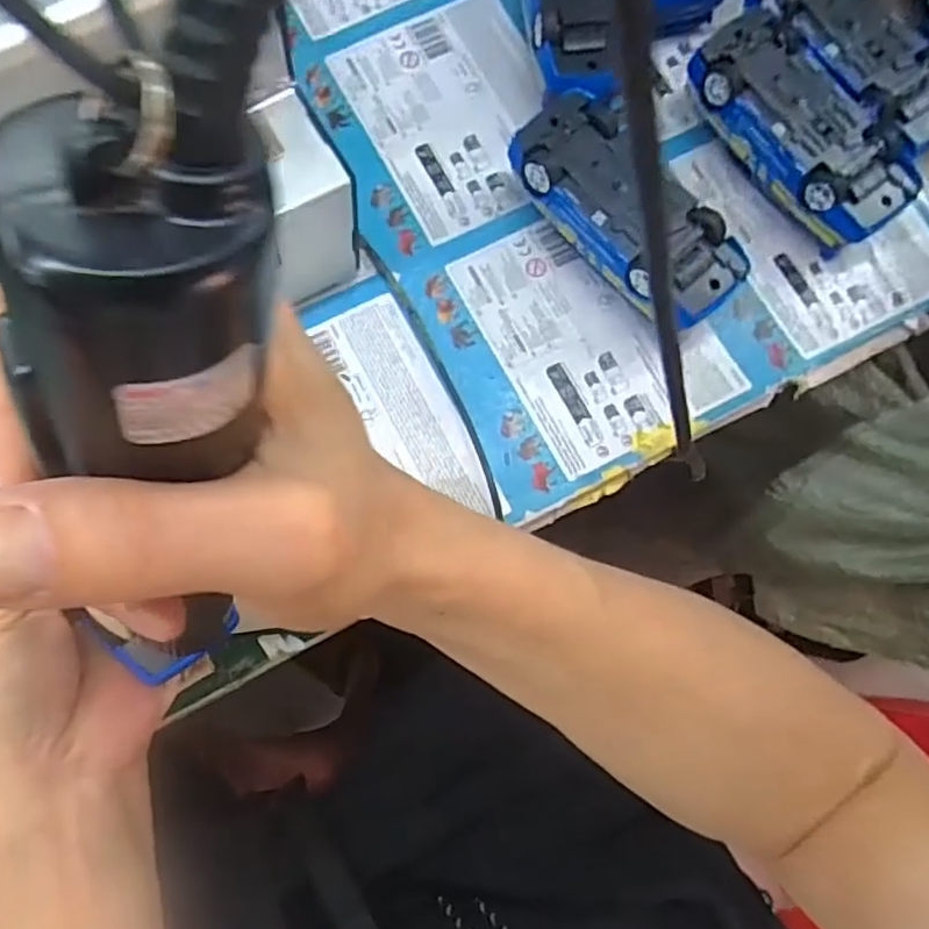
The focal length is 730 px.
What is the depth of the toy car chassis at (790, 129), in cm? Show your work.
Edges: (706, 40), (890, 221)
Physical size ~ 13.5 cm
Size in the image = sqrt((890 - 706)**2 + (221 - 40)**2) = 258 px
Distance from the camera = focal length * physical size / size in the image = 730 * 13.5 / 258 = 38.2 cm
